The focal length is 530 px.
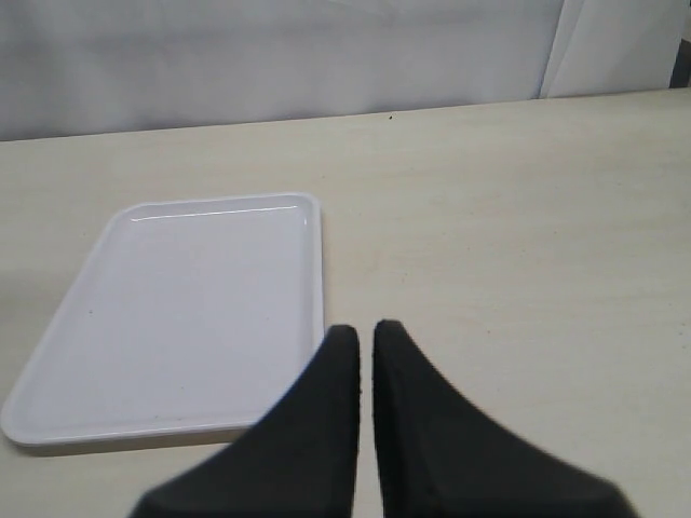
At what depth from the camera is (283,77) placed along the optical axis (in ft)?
2.29

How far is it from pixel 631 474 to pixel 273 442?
29.2 cm

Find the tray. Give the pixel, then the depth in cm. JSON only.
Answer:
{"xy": [194, 313], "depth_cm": 41.1}

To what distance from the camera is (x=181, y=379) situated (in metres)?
0.36

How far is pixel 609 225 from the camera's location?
0.48 metres

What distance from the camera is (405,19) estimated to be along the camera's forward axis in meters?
0.66

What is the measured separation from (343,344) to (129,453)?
26.9 centimetres

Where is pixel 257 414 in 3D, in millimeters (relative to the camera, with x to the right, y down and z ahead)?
(-54, 109, 329)

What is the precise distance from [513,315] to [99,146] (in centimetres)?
55.6

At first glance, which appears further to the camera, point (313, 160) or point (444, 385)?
point (313, 160)

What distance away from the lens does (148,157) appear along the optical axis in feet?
2.14

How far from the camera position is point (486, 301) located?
406mm

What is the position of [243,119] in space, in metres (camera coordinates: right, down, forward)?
(-0.138, -0.162, 0.730)

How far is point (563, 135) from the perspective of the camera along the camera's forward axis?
2.105ft

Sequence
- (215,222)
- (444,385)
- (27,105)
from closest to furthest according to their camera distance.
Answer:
(444,385) < (215,222) < (27,105)

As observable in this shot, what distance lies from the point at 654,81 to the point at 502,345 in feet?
1.84

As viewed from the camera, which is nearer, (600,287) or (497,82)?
(600,287)

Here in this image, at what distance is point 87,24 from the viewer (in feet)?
2.10
